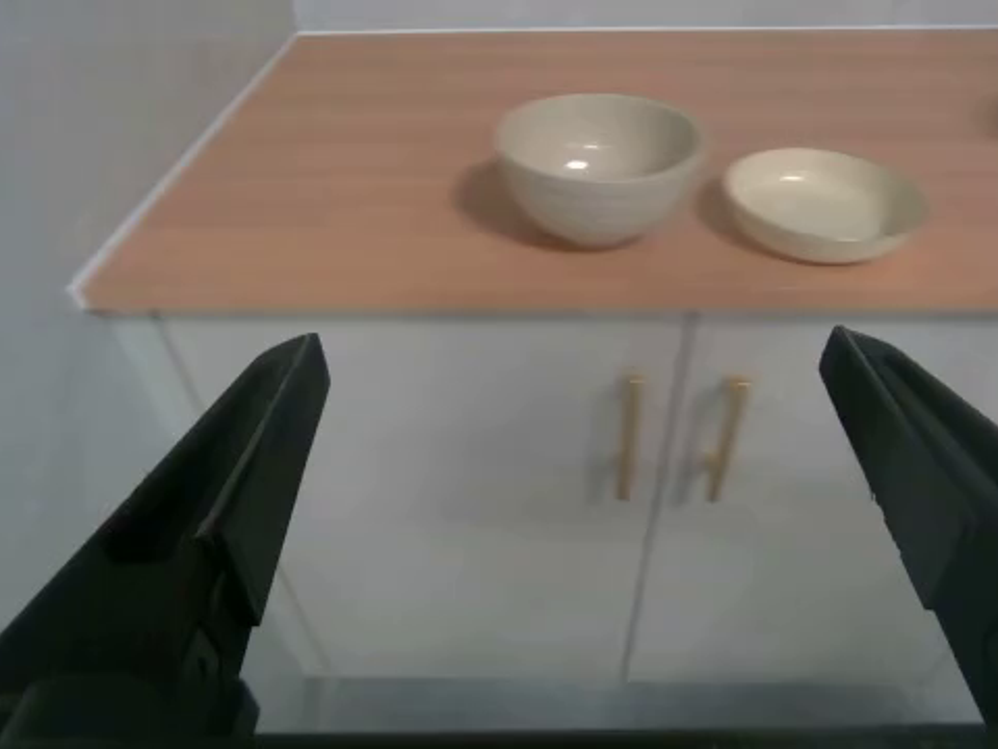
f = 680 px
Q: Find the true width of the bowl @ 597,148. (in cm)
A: Close to 12 centimeters.
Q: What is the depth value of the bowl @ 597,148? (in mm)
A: Its depth is about 489 millimeters.
